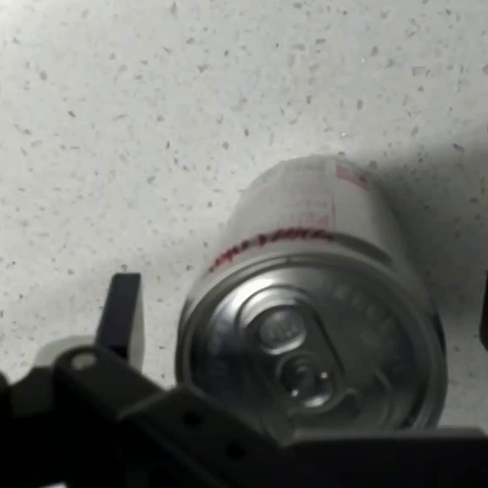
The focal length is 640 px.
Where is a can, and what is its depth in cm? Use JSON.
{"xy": [310, 333], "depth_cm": 12.6}
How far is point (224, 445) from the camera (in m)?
0.087
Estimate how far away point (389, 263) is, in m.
0.125
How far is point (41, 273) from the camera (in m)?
0.239
